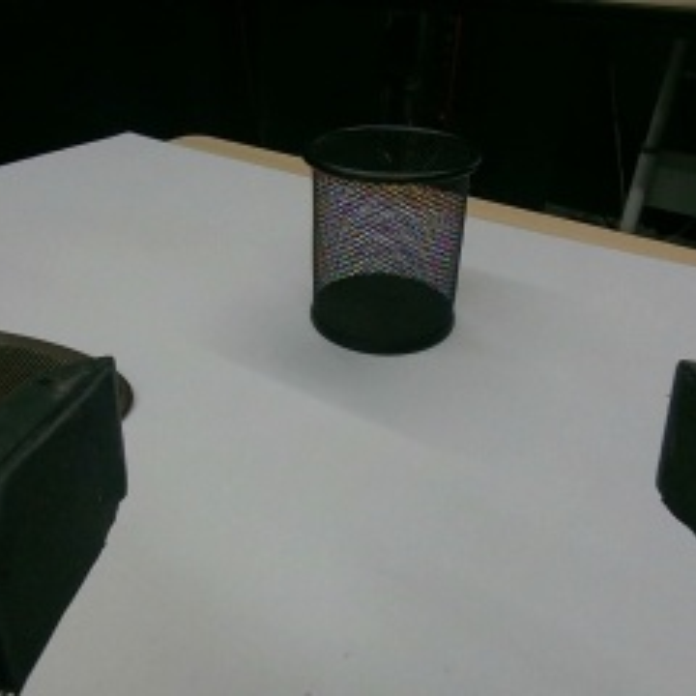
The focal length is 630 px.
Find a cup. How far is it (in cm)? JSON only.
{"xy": [401, 242], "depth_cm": 30.2}
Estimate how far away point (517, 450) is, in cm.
27.9
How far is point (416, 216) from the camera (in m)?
0.295
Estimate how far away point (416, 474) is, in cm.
26.6
